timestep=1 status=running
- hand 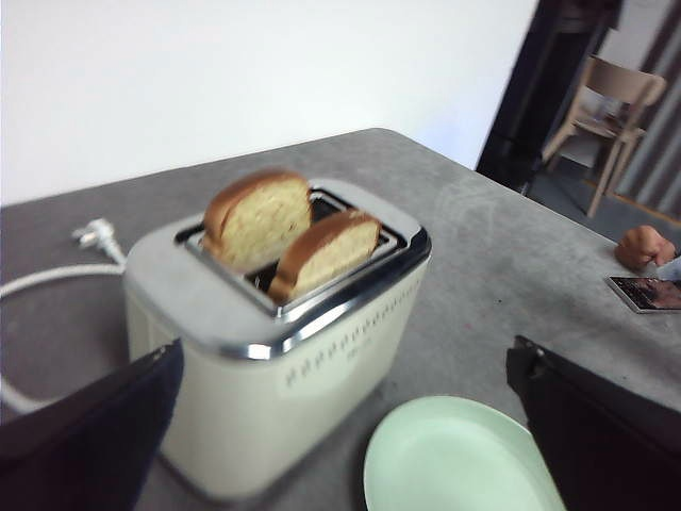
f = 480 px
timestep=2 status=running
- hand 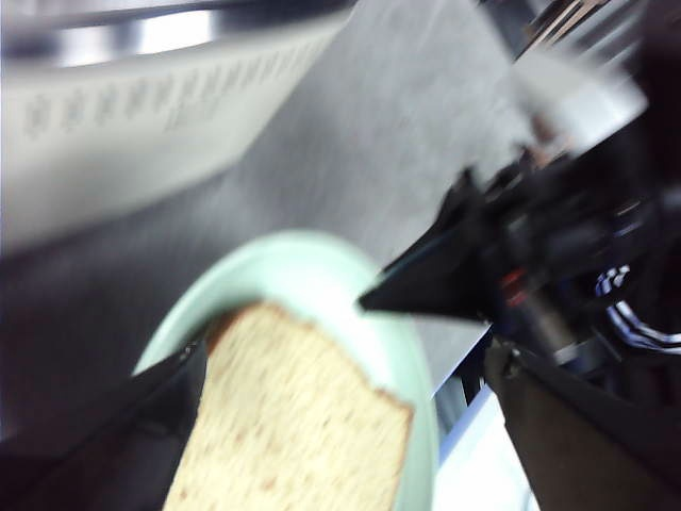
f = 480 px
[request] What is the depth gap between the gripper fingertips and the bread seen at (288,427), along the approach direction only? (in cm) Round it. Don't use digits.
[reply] Eight centimetres
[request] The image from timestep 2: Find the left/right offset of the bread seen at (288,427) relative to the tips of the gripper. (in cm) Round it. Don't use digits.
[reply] Left by three centimetres
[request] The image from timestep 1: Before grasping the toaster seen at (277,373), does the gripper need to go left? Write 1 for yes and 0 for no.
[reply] 1
